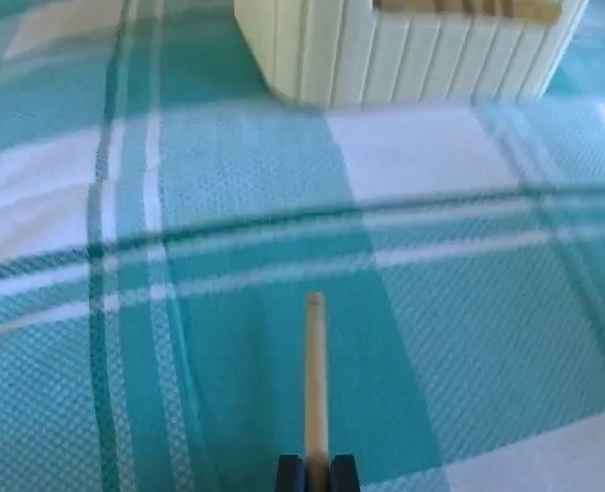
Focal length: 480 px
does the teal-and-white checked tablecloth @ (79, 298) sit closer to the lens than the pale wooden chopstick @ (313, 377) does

No

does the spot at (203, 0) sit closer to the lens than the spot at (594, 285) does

No

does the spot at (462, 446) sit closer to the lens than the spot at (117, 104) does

Yes

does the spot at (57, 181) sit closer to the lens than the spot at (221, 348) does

No

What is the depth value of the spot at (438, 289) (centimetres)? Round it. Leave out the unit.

17

